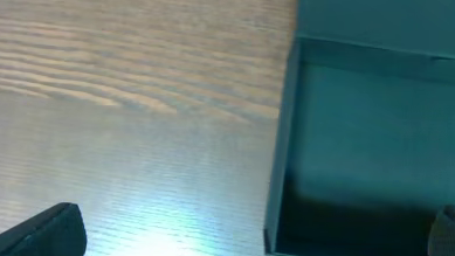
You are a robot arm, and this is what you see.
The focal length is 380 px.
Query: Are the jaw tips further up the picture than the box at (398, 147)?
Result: no
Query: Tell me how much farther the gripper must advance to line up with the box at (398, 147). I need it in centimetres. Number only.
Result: 25.3
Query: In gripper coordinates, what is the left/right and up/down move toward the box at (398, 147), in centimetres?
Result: right by 14.7 / down by 15.1
